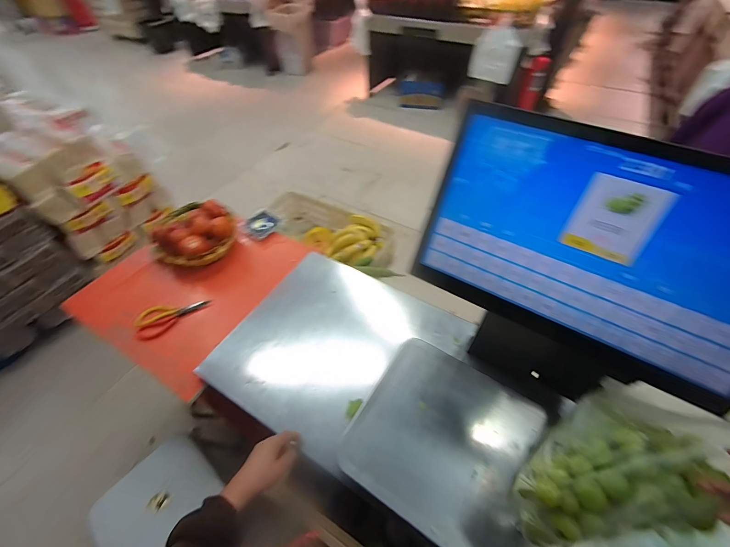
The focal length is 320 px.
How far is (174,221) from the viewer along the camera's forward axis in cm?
107.9

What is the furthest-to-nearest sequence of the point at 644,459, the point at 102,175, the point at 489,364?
the point at 102,175
the point at 489,364
the point at 644,459

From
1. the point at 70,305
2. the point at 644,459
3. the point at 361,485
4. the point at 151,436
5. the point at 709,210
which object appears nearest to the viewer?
the point at 709,210

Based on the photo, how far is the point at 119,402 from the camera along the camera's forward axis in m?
1.585

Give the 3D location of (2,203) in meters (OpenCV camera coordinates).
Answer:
(-1.646, -0.318, 1.442)

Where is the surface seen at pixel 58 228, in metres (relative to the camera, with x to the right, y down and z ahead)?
(-1.565, -0.231, 1.622)

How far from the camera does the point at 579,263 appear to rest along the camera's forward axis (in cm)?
35.4

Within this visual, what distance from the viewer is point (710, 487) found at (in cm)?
31.2

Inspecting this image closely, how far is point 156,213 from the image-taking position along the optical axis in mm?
2072

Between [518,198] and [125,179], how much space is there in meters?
2.110

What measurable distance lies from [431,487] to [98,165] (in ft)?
6.733

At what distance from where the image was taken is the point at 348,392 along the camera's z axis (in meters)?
0.714

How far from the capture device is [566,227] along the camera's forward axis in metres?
0.348

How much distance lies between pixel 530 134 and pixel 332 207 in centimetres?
150.1

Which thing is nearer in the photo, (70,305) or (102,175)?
(70,305)

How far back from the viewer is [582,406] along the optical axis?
42.8cm

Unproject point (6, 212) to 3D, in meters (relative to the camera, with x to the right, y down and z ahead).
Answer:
(-1.655, -0.281, 1.467)

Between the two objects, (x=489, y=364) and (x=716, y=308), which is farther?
(x=489, y=364)

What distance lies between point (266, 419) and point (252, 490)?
19.6 centimetres

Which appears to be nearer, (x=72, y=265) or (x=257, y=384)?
(x=257, y=384)

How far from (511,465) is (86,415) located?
77.86 inches

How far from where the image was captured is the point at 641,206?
1.020 ft

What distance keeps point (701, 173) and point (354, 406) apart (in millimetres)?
627
